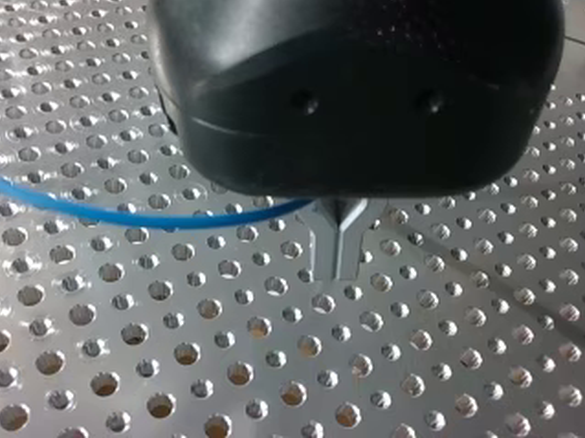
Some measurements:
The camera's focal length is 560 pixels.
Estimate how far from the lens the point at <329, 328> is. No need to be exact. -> 213 millimeters.
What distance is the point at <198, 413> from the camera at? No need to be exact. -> 185 millimeters.
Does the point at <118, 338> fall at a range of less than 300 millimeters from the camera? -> Yes.
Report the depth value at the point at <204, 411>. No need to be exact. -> 186 millimeters.
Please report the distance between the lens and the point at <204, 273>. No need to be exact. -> 220 millimeters.
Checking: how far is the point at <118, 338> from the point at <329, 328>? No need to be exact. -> 78 millimeters.
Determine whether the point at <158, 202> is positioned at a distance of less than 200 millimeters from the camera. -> No.
